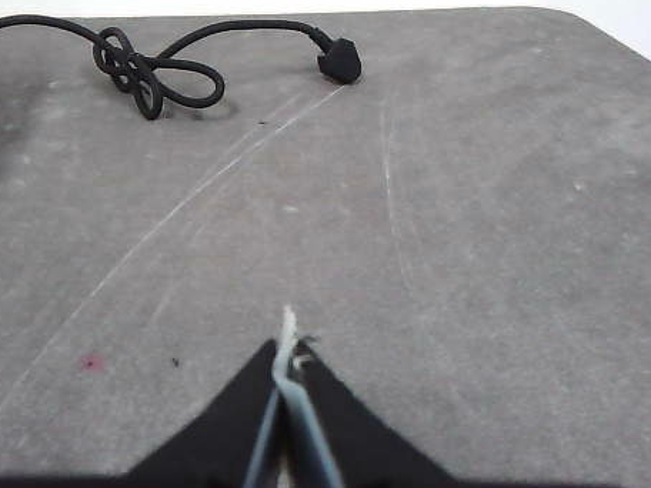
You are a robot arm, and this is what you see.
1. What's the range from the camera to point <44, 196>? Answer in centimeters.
I'd say 38.5cm.
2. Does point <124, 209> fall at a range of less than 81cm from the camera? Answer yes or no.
Yes.
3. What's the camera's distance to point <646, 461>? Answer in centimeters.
Point <646, 461> sits about 25.4cm away.
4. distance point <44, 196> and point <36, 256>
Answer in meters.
Looks like 0.063m.
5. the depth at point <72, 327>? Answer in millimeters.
Somewhere near 294mm.
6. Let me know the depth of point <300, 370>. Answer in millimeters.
I'd estimate 111mm.
